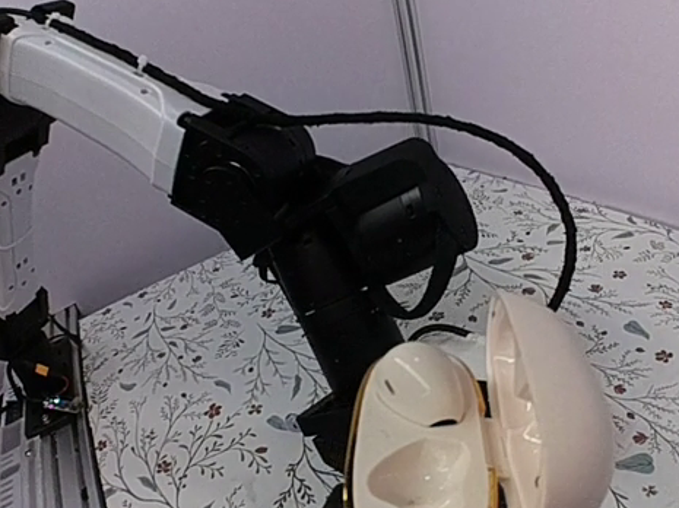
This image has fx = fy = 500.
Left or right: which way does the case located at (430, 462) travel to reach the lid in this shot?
right
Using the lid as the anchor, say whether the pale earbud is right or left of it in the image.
left
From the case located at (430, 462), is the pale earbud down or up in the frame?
up
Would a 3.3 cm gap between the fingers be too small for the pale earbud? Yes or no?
no
